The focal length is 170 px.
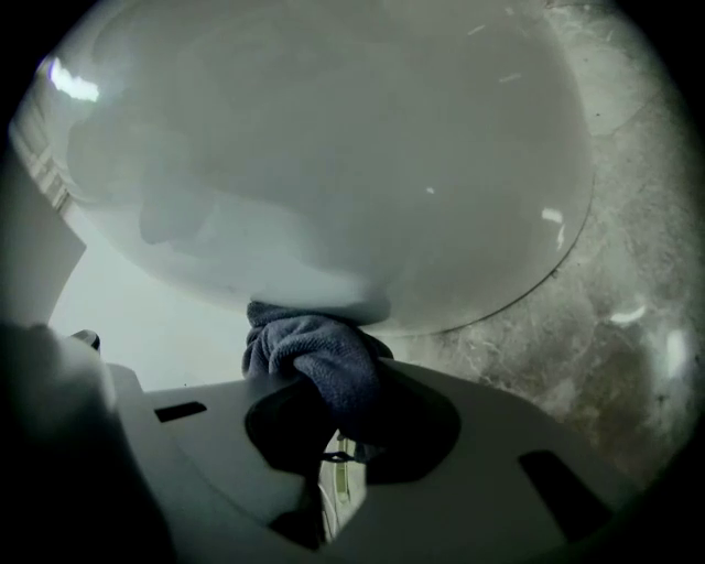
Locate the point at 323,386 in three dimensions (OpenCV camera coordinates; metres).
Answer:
(-0.016, 0.052, 0.072)

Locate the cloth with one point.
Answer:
[314,354]

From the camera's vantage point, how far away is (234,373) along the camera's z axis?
0.39 m

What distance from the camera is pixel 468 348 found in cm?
13.6

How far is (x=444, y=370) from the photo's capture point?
0.16m

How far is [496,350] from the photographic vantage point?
0.356 ft

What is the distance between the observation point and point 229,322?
16.17 inches

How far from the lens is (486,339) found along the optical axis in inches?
4.76

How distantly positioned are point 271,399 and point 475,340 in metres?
0.17

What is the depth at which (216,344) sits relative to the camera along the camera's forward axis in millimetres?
388

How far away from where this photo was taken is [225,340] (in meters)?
0.40

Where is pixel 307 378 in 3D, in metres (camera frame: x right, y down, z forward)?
(-0.025, 0.051, 0.076)
